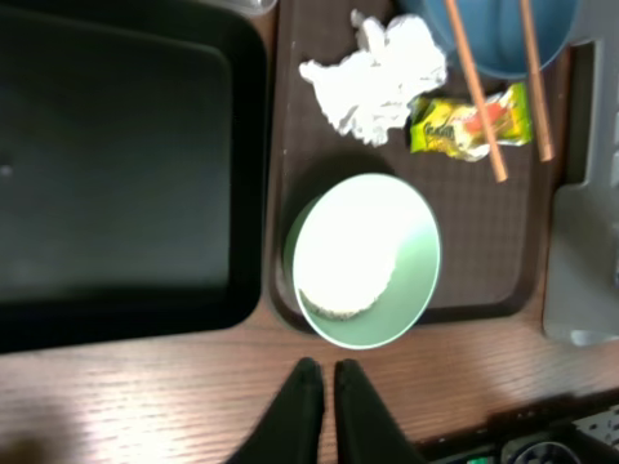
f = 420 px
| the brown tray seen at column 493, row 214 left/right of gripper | Right. |
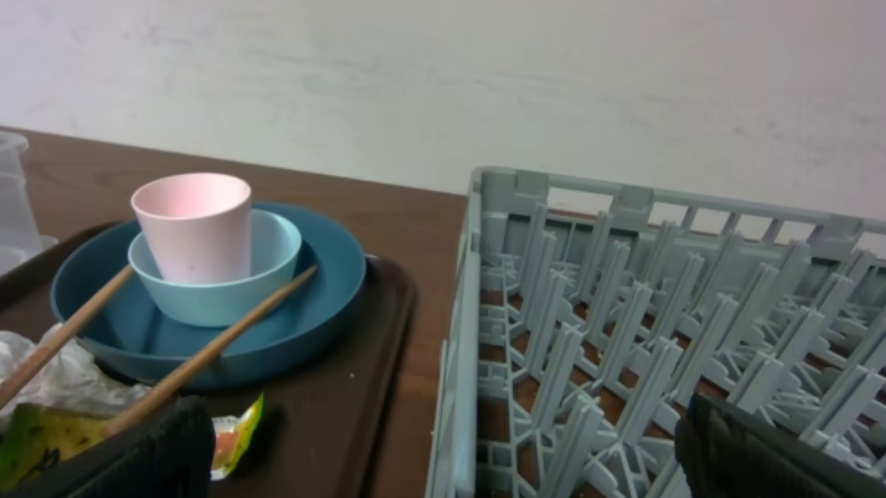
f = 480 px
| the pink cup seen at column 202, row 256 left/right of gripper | Left. |
